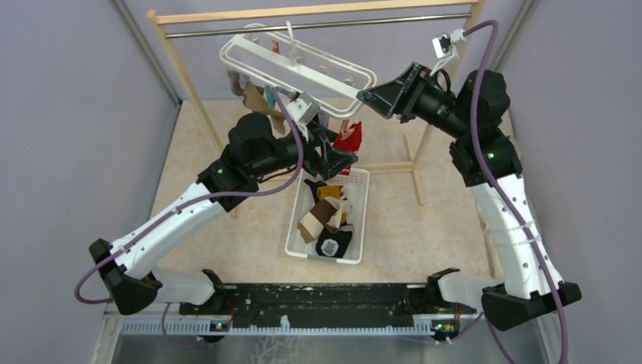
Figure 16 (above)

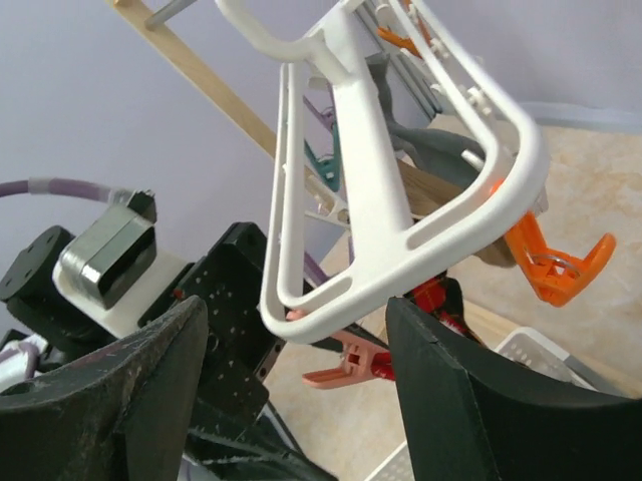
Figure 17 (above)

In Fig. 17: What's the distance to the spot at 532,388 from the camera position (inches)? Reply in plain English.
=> 2.8 in or so.
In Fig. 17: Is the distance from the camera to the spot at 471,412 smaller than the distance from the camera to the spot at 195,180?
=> Yes.
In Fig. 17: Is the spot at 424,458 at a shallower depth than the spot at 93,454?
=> No.
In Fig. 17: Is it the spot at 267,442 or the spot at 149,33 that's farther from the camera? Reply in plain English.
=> That would be the spot at 149,33.
